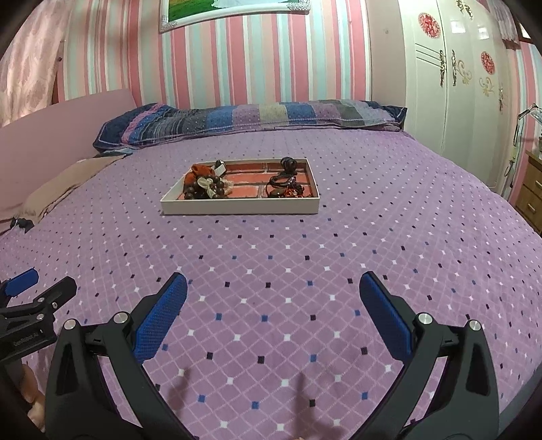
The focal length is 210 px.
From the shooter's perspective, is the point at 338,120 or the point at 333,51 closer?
the point at 338,120

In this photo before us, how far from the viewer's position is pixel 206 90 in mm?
1547

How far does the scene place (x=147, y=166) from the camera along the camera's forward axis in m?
0.760

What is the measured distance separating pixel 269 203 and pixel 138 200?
0.379m

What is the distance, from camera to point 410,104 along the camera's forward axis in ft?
3.326

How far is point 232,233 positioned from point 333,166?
1.333ft

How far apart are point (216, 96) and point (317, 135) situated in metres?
1.148

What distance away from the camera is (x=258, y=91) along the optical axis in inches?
61.40

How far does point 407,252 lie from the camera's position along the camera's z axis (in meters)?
0.278

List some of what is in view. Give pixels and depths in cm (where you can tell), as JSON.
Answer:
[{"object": "tray", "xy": [240, 205], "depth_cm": 39.9}, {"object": "dark wooden bead bracelet", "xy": [206, 193]}, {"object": "long pillow", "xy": [250, 116], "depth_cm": 112.3}]

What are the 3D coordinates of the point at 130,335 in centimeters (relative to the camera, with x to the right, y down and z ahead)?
(-5.3, 4.4, 5.7)

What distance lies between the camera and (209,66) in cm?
141.6

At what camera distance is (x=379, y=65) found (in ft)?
3.941

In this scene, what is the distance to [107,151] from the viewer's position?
111.6 centimetres

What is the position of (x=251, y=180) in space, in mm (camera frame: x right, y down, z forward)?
(-51, -105, 546)

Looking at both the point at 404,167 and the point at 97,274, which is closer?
the point at 97,274

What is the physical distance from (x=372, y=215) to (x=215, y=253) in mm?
297
